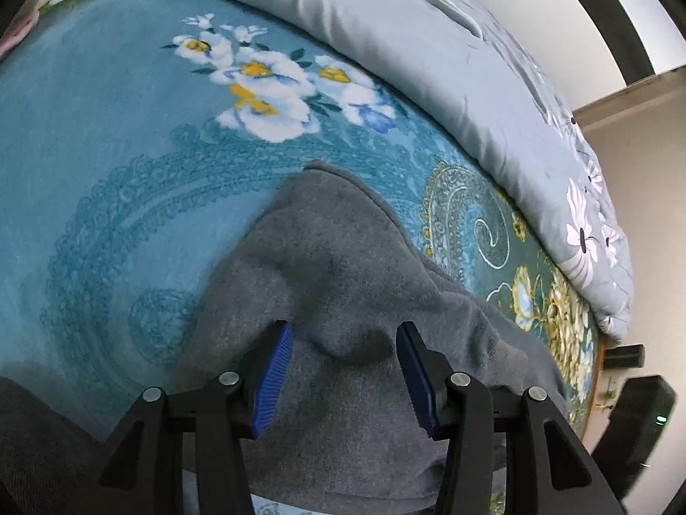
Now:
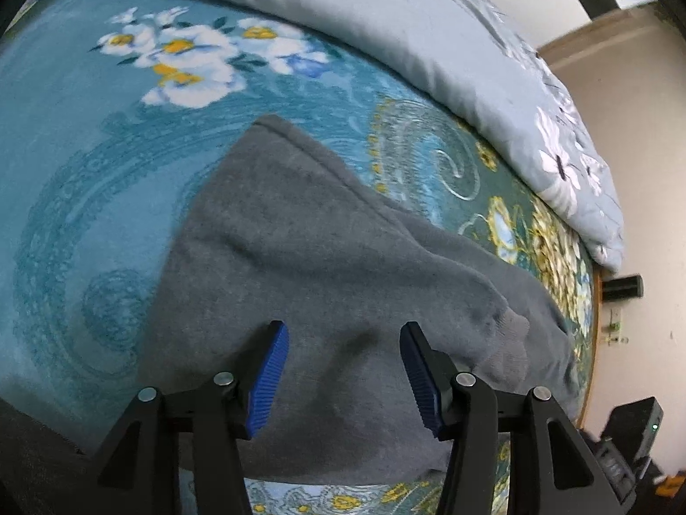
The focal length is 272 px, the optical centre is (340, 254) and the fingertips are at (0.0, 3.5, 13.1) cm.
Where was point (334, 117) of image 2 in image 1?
[396, 176]
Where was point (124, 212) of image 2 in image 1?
[188, 233]
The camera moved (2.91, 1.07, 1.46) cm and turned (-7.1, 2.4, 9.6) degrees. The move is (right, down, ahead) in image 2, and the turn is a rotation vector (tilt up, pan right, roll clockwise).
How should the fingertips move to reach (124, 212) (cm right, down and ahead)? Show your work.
Match in image 1: (188, 233)
Lens distortion: too large to triangulate
Estimated depth ~ 12.0 cm
Right of the camera ~ -12.6 cm
Down from the camera ~ -2.4 cm
From the fingertips = (right, down, depth) - fingertips = (-12.6, -2.4, 12.0) - (0.0, 3.5, 13.1) = (-12.6, -5.9, -1.1) cm
Between the fingers? no
